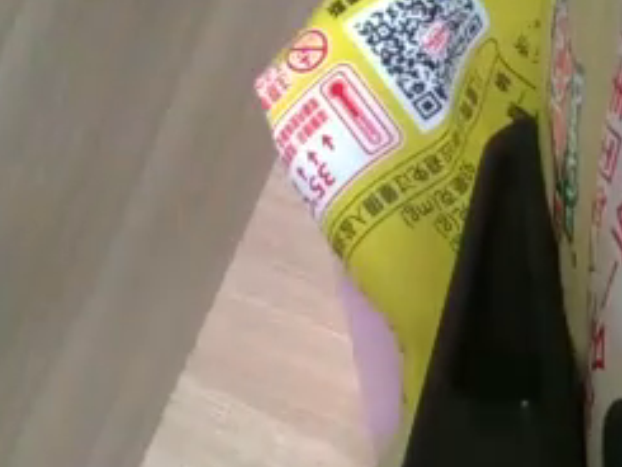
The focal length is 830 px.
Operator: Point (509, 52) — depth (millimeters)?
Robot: 122 millimeters.
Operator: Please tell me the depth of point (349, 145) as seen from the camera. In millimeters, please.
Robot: 133 millimeters.
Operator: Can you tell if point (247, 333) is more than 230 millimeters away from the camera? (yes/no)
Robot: Yes.
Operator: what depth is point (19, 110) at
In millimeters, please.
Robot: 372 millimeters.
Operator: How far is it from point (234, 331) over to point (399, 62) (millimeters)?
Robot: 362 millimeters.
